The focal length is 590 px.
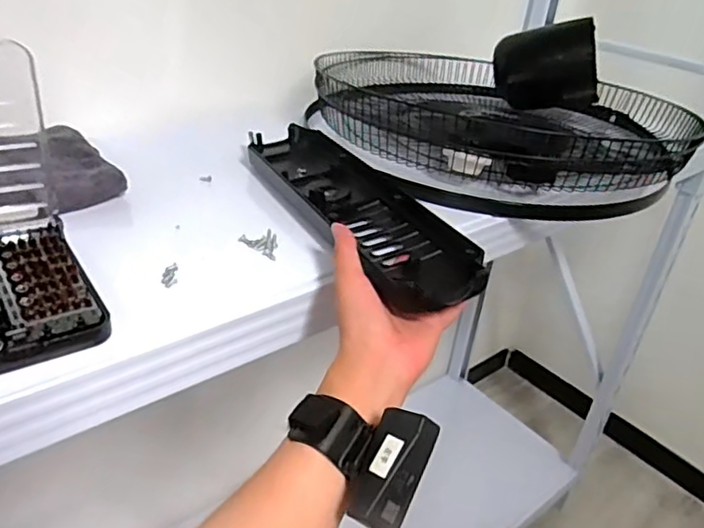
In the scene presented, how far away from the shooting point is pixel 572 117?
0.918 metres

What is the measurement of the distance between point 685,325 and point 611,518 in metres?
0.552

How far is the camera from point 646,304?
1.091 metres

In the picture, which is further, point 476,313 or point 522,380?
point 522,380

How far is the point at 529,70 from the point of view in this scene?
89.9 cm

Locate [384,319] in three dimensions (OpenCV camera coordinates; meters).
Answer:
(0.024, 0.041, 0.429)

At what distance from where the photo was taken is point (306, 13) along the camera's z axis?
89.2 centimetres

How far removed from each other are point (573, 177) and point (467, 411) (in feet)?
2.791

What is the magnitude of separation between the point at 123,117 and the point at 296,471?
0.608 m

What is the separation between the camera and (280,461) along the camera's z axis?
14.44 inches

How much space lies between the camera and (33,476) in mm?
954

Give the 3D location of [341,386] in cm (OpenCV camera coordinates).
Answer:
(-0.7, 8.3, 39.9)

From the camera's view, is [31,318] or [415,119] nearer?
[31,318]

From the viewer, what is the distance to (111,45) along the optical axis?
75.1 centimetres

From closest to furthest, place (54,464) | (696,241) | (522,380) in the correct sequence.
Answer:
1. (54,464)
2. (696,241)
3. (522,380)

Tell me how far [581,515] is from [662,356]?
1.760ft

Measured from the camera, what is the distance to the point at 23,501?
95.6 cm

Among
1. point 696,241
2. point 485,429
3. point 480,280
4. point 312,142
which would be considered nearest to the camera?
point 480,280

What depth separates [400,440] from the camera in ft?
1.165

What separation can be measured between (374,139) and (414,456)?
1.630ft

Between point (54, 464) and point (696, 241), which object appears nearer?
point (54, 464)

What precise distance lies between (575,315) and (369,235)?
834mm

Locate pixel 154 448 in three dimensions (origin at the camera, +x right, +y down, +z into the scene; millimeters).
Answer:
(-347, 325, 1044)
